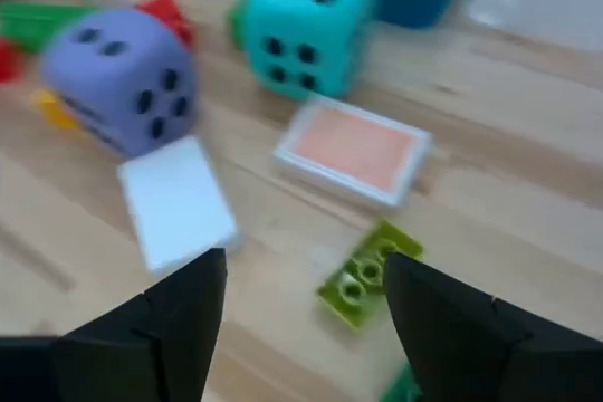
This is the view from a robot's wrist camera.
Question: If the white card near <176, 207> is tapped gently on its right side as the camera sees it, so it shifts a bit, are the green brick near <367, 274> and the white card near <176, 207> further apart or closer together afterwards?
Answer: further apart

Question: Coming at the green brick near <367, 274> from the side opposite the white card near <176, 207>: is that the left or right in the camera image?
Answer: right

